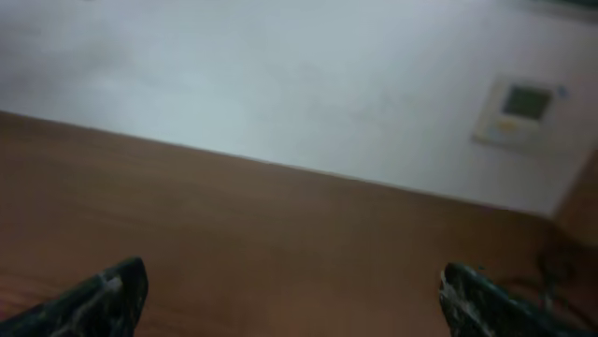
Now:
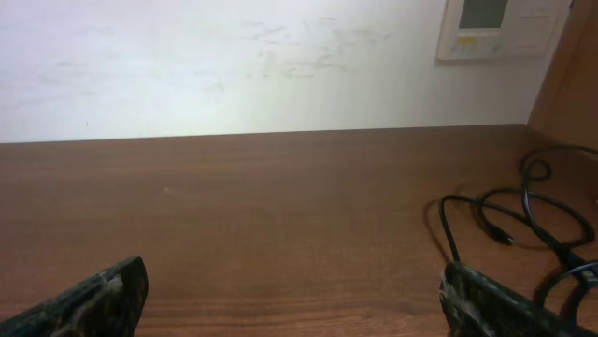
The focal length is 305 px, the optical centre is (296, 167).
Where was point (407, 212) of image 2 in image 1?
[422, 282]
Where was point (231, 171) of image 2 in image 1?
[255, 199]
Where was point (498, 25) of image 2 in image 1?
[538, 118]
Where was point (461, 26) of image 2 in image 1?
[503, 111]
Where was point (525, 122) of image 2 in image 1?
[548, 214]
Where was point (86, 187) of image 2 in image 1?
[117, 183]
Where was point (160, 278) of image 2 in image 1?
[171, 293]
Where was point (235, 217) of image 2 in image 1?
[253, 247]
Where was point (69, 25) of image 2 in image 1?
[142, 34]
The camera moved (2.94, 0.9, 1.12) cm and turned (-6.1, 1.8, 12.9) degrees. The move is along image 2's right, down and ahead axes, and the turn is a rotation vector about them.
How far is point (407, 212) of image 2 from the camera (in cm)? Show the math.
In image 1: (422, 282)
Lens distortion: small
With the camera's turn undone = (422, 282) rotated by (6.1, -1.8, -12.9) degrees = (426, 217)
Shift in x = 426 - 407 = 19 px
Pixels from centre = 426 - 296 = 130 px
Depth = (focal length * move right - pixels from centre * move ahead) / shift = (305 * 2.94 - 130 * 1.12) / 19 = (896.7 - 145.6) / 19 = 751.1 / 19 = 39.5 cm
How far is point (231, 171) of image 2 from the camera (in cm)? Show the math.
In image 1: (255, 199)
Lens distortion: small
With the camera's turn undone = (255, 199) rotated by (6.1, -1.8, -12.9) degrees = (250, 176)
Shift in x = 250 - 231 = 19 px
Pixels from centre = 250 - 296 = -46 px
Depth = (focal length * move right - pixels from centre * move ahead) / shift = (305 * 2.94 - (-46) * 1.12) / 19 = (896.7 - (-51.52)) / 19 = 948.22 / 19 = 49.9 cm
